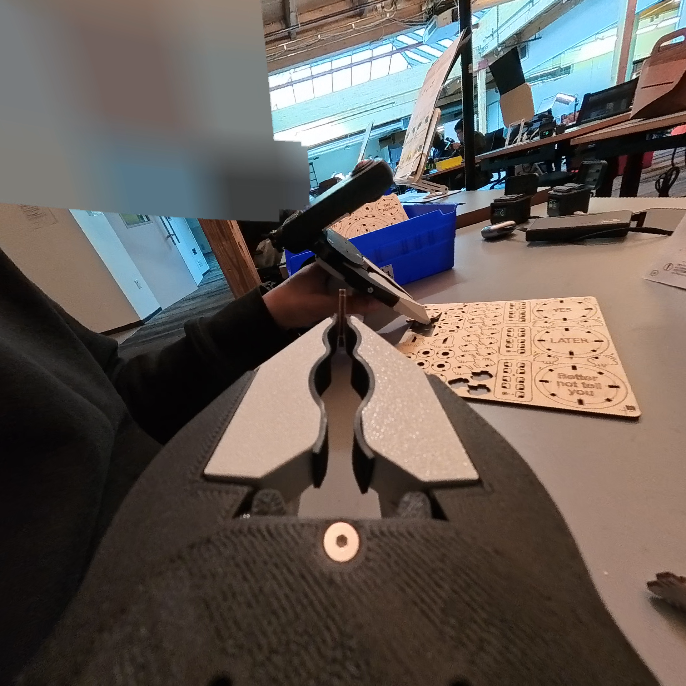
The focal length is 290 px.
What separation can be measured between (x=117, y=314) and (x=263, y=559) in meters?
4.512

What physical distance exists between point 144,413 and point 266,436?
31.2 cm

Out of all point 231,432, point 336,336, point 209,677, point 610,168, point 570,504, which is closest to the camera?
point 209,677

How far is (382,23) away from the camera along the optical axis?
4.878 meters

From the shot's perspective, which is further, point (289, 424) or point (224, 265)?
point (224, 265)

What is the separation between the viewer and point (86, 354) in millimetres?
262

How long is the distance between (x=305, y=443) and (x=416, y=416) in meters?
0.031

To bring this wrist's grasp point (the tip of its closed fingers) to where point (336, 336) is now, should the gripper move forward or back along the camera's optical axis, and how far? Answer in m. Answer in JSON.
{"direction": "back", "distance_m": 0.028}

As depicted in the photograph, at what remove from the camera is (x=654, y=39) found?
4.280 metres

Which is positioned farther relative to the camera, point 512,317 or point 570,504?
point 512,317

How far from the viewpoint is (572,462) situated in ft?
0.564

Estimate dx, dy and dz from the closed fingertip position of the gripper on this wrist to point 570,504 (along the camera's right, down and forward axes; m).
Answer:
(0.121, 0.101, 0.001)

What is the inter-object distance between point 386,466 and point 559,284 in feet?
1.322

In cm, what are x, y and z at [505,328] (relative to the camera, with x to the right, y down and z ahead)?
(17.2, -1.5, 30.4)

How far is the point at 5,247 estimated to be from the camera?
2.978 metres

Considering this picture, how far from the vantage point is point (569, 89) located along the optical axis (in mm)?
4918

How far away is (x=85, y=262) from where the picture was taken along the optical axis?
327.5cm

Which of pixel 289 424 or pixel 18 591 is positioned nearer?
pixel 289 424

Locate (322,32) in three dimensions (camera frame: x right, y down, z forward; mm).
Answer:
(-345, -5120, 4749)

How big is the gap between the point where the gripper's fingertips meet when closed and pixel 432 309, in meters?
0.266

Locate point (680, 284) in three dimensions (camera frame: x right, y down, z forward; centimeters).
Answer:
(33.7, -5.8, 28.7)

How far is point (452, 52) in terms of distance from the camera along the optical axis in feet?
3.352

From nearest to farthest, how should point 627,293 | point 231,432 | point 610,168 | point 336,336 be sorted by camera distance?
point 231,432, point 336,336, point 627,293, point 610,168

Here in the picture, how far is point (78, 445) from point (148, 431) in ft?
0.404

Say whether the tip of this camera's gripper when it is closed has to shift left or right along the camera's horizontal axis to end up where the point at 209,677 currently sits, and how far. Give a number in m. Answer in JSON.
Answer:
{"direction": "left", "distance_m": 0.017}

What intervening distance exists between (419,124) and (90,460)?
146.0 centimetres

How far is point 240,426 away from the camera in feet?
0.249
